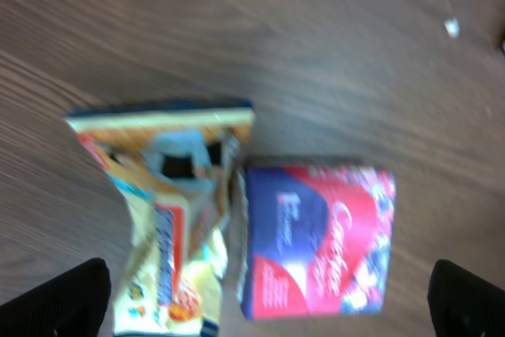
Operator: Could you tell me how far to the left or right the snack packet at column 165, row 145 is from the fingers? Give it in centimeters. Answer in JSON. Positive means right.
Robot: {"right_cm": -7.0}
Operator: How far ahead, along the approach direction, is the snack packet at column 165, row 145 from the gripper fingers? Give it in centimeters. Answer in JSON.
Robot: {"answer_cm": 13.0}
